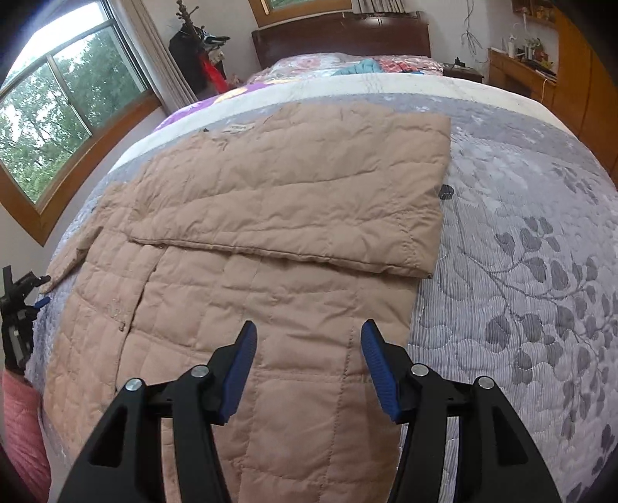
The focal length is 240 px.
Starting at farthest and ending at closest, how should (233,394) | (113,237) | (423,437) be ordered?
(113,237) → (233,394) → (423,437)

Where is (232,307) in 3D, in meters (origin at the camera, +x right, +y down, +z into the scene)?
(-0.052, 0.030, 0.154)

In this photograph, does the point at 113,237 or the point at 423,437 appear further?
the point at 113,237

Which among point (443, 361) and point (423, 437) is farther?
point (443, 361)

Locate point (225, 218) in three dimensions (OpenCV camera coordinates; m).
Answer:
(-0.071, -0.038, 0.191)

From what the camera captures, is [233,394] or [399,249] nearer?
[233,394]

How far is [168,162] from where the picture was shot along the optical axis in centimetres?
32.2

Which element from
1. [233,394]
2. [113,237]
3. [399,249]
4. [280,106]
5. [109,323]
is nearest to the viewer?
[233,394]

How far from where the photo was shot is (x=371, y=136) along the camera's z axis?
0.192 m

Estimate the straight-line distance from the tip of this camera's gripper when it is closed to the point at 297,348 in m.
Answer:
0.014

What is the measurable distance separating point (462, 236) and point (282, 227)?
141 mm

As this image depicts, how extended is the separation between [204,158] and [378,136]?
0.739 feet

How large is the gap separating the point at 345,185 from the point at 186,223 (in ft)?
0.505

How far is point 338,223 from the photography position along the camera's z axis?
15.9 centimetres

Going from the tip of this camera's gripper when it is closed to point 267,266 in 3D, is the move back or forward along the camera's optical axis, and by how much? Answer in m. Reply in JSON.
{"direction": "forward", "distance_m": 0.037}

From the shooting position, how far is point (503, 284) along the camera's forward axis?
0.129 m

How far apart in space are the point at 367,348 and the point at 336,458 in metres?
0.063

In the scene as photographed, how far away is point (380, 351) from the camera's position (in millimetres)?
90

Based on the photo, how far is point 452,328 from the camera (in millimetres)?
127

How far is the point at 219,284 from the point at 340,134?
0.178 meters

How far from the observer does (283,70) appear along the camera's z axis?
161.9cm

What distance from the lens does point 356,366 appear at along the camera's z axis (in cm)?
11.7

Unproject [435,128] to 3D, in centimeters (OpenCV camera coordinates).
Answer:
(12.2, -12.9, 17.7)

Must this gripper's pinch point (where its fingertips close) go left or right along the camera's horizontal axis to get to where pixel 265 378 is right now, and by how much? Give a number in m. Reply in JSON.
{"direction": "left", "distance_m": 0.026}

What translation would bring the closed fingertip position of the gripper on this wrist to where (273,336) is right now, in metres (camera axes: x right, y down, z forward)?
(-0.023, 0.008, 0.008)

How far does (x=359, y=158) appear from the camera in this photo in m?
0.182

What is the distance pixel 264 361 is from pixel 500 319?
158 millimetres
